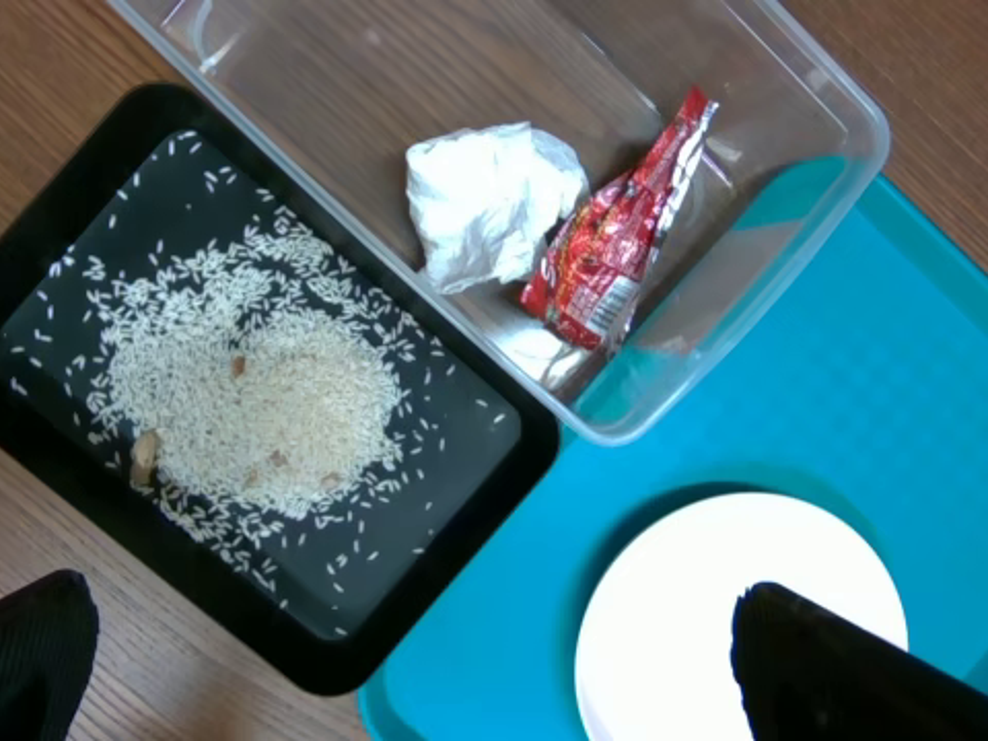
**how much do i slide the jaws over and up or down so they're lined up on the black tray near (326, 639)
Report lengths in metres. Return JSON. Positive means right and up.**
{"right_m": -0.050, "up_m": -0.219}

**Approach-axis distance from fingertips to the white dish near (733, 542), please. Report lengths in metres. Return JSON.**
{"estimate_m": 0.224}

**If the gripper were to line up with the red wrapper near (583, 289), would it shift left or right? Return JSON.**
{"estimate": "right"}

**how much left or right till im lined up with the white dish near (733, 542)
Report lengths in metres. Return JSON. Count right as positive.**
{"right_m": 0.177}

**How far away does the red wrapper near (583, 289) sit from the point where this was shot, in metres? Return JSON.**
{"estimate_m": 0.338}

